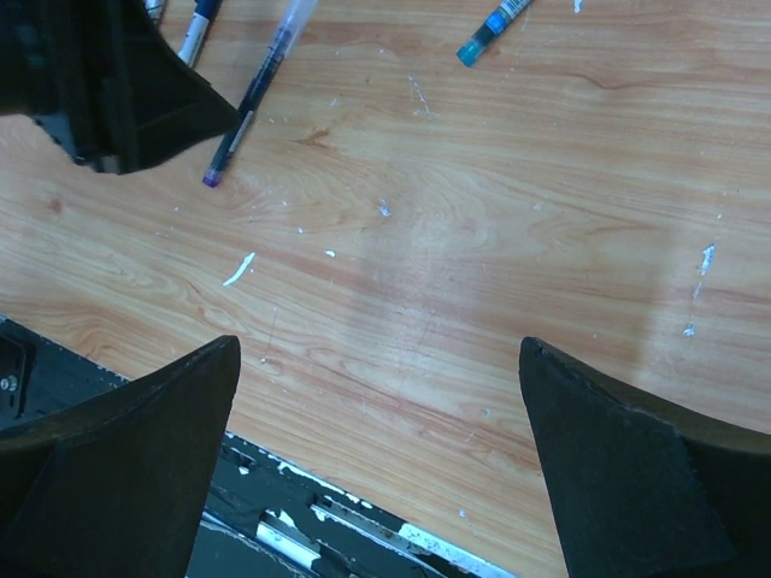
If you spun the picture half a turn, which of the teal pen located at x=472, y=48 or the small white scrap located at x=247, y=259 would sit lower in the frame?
the teal pen
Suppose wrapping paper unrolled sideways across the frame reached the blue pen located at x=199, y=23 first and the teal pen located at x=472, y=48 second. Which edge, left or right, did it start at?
left
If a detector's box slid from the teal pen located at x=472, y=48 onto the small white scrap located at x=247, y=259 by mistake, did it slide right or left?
left
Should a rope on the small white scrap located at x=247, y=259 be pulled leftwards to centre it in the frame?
no
